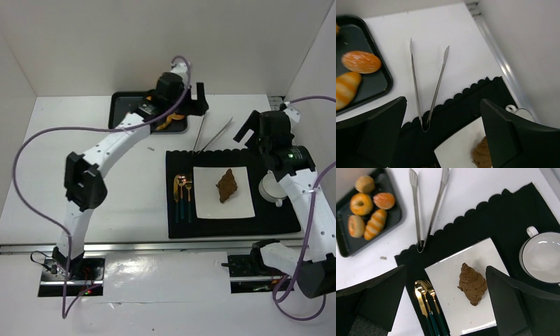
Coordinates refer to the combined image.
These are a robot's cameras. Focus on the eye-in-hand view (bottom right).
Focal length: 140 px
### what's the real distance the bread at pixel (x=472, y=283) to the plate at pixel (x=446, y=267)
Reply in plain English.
The bread at pixel (x=472, y=283) and the plate at pixel (x=446, y=267) sit about 107 millimetres from each other.

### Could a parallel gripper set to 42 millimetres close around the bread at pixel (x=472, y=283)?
nope

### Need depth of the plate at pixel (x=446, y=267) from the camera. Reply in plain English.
Measured from the camera, the plate at pixel (x=446, y=267) is 397 millimetres away.

